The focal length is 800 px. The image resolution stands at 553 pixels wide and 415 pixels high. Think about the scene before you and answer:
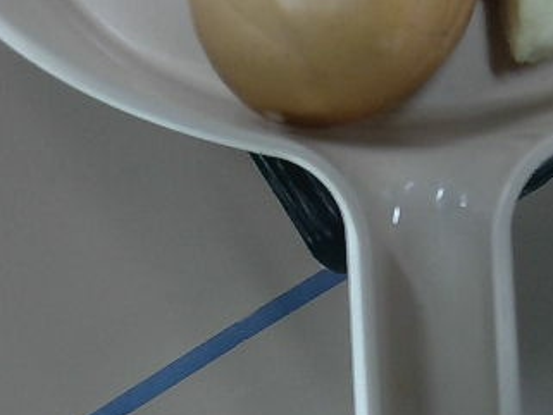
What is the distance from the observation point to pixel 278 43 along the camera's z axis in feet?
0.516

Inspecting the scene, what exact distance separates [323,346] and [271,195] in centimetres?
7.7

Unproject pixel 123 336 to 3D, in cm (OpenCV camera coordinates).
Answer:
(-7.4, 6.3, 39.7)

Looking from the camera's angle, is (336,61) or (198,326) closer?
(336,61)

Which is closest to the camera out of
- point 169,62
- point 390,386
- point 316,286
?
point 390,386

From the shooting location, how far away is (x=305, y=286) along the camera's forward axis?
0.382 metres

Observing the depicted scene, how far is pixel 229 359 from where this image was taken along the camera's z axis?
388 millimetres

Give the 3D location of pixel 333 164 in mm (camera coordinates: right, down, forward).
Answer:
(10, -8, 146)

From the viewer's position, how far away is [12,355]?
40.6 cm

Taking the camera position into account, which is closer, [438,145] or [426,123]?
[438,145]

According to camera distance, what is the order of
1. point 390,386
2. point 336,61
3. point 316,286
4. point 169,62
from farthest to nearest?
point 316,286 > point 169,62 > point 336,61 > point 390,386

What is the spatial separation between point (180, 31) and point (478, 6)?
0.069 meters

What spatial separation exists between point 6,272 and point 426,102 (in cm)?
28.5

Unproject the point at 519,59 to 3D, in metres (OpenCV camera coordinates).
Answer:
(0.052, -0.032, 0.170)

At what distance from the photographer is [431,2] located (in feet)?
0.513

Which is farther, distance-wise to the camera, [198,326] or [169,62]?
[198,326]

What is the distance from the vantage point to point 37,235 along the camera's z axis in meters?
0.404

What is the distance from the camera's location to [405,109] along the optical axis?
0.178 metres

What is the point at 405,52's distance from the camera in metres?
0.158

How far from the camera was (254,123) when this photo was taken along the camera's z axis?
165 mm

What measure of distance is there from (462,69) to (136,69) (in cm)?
7.4

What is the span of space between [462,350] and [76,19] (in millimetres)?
120

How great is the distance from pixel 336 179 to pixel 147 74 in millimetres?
64
